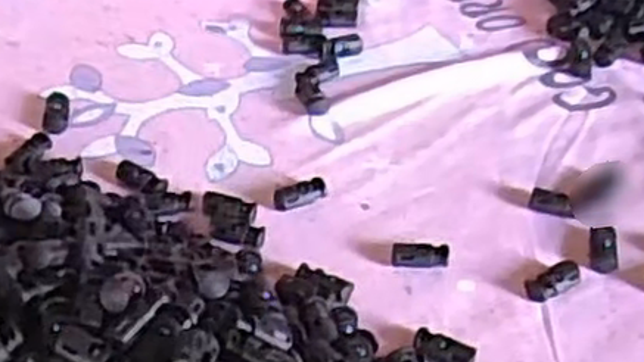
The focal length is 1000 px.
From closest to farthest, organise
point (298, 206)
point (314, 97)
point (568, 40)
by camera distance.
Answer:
1. point (298, 206)
2. point (314, 97)
3. point (568, 40)

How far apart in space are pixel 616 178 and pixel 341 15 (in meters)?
0.207

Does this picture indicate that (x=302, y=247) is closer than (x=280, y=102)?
Yes

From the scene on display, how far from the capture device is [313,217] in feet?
1.680

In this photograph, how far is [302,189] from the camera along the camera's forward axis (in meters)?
0.518

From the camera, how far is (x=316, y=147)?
0.553 metres

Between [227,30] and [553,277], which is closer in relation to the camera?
[553,277]

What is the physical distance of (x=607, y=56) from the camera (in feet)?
2.090

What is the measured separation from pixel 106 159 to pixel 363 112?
149 millimetres

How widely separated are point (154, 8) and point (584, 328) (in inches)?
13.74

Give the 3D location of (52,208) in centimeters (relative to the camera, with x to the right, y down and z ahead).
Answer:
(-12.1, 1.2, 44.7)

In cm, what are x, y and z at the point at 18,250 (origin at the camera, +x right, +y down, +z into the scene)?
(-11.9, 2.8, 39.2)

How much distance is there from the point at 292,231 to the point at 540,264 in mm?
122

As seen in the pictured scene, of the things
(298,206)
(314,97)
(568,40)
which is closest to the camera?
(298,206)

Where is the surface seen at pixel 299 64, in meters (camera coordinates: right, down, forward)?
(-0.013, -0.071, 0.608)

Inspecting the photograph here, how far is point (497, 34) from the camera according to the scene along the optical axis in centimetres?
65.6

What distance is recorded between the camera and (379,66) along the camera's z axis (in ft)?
2.015

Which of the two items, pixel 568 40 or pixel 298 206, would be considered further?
pixel 568 40

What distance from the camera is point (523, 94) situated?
23.81 inches

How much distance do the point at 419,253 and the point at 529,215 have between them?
0.239 feet

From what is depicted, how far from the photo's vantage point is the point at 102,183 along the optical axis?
51.0 cm

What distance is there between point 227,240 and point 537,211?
16.3cm

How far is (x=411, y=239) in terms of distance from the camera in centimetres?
50.5
